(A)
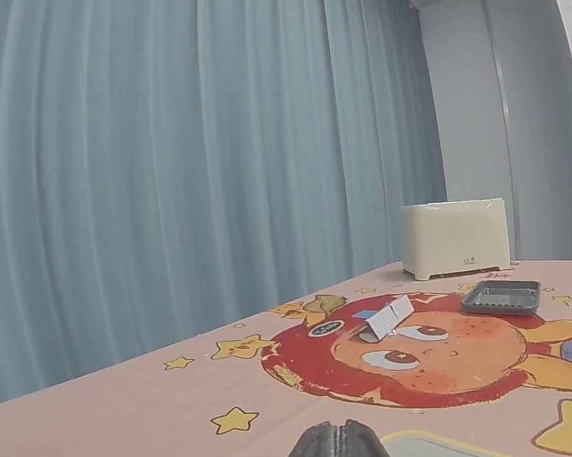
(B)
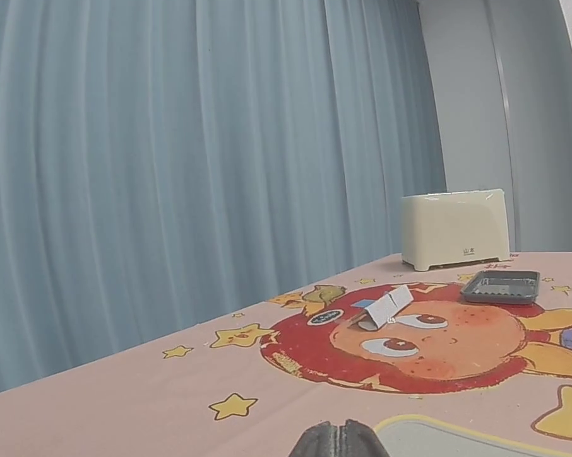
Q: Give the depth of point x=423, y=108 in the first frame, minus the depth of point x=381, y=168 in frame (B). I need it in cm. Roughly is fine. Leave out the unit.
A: 61
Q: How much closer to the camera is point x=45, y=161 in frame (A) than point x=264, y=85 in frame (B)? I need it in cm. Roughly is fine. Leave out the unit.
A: 54
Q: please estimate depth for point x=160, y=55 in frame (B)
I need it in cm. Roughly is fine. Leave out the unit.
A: 99
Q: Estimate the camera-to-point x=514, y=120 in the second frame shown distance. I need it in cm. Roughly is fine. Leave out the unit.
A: 226
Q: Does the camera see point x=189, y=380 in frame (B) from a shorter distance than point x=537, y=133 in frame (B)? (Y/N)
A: Y
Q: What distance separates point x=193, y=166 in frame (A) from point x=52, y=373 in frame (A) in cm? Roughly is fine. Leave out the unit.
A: 73
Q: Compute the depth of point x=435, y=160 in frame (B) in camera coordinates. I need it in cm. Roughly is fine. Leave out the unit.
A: 257
